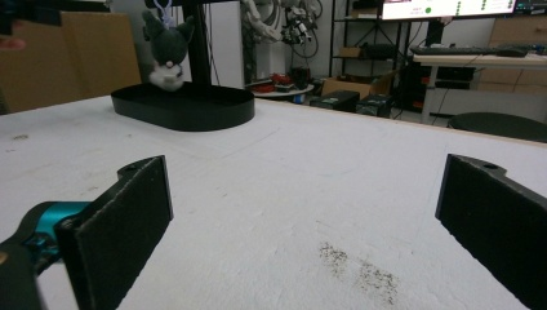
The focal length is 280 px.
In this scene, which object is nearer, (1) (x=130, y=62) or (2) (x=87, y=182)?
(2) (x=87, y=182)

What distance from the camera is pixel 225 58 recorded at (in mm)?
2532

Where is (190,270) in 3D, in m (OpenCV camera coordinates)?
(-0.051, 0.071, 0.170)

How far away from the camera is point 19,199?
0.248 meters

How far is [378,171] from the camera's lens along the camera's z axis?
280 millimetres

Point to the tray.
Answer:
(187,106)

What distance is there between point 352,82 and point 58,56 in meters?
2.239

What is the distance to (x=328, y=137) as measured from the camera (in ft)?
1.199

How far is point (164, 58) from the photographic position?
49.9cm

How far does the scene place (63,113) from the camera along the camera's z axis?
0.512m

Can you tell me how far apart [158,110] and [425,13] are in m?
1.548

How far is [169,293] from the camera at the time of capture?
156 mm

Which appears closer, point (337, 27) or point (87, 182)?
point (87, 182)

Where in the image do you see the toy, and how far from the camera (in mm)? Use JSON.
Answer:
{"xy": [167, 48], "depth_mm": 489}

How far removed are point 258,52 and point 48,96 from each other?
6.709 feet

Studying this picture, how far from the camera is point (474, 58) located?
1130 millimetres

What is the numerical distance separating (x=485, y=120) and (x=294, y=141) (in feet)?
3.187

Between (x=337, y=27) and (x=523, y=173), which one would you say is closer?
(x=523, y=173)

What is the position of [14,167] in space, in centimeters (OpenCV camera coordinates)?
(-28.5, 1.4, 30.7)
